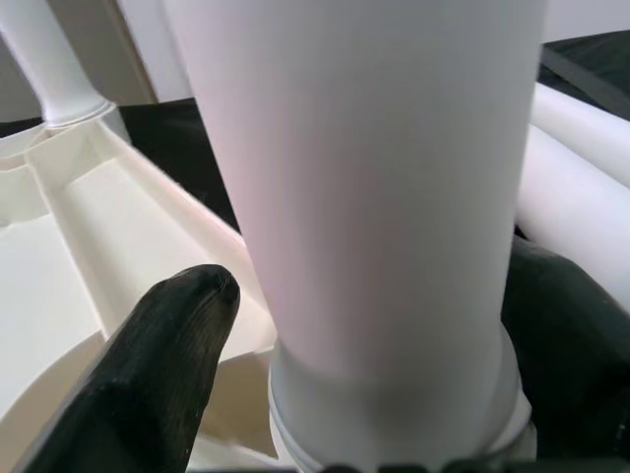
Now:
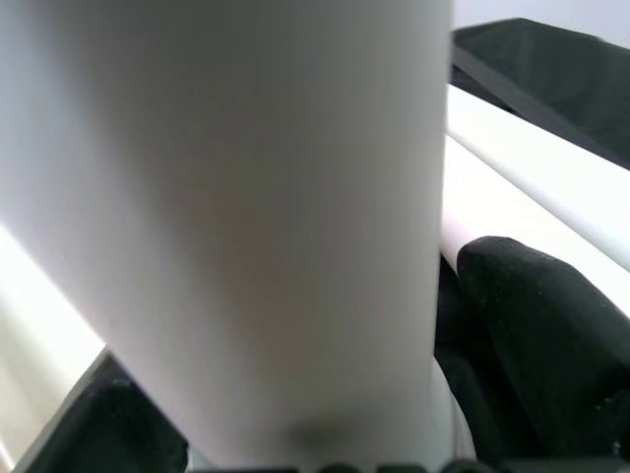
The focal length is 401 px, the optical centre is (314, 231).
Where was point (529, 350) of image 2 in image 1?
on the gripper
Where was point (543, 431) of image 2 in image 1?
on the gripper
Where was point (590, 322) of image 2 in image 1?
on the gripper
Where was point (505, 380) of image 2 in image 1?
on the gripper
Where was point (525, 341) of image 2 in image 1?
on the gripper
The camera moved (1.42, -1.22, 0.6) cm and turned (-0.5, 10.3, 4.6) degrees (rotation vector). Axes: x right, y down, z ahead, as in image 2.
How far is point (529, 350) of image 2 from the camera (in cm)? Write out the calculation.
Same point in image 1: it moves with the camera, so can't triangulate
Depth ≈ 7.0 cm
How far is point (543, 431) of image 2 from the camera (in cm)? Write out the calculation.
Same point in image 1: it moves with the camera, so can't triangulate
Depth ≈ 6.9 cm
